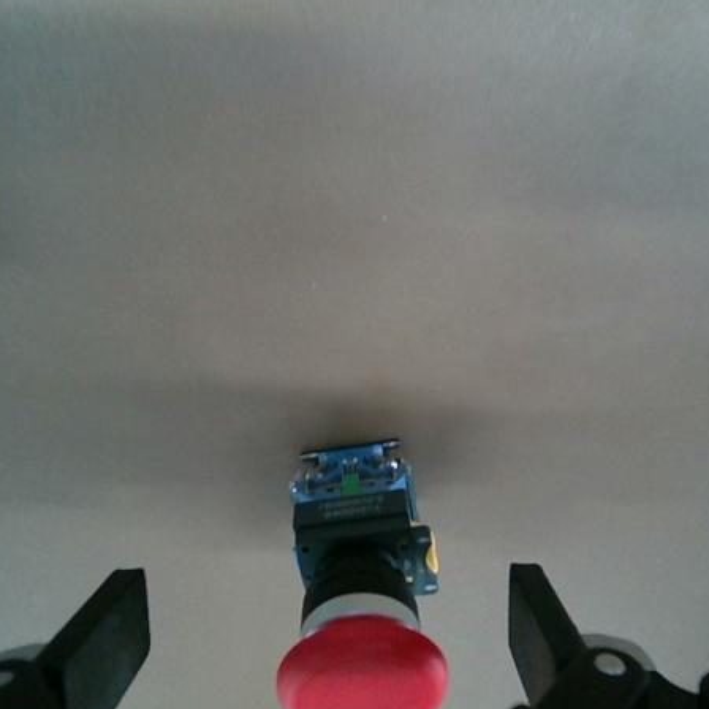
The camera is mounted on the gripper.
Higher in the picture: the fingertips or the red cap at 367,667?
the fingertips
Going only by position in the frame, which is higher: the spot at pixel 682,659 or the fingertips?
the fingertips
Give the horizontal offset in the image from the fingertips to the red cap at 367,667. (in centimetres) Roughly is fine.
1 cm to the right
